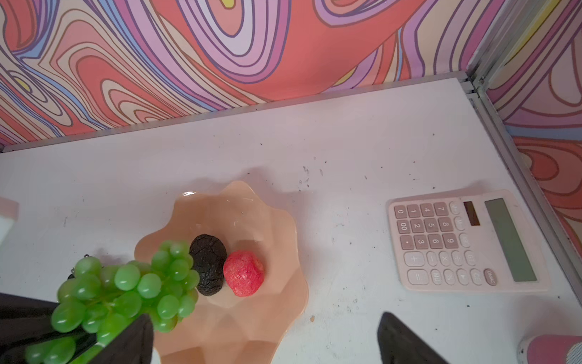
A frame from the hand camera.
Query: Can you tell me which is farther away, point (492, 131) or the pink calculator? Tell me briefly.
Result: Point (492, 131) is further away.
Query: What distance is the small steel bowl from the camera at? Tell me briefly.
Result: I can't see the small steel bowl here.
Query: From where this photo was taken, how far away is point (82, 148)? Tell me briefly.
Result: 52.8 cm from the camera.
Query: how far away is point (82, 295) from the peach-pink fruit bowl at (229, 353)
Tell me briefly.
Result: Roughly 19.9 cm.
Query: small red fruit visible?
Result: yes
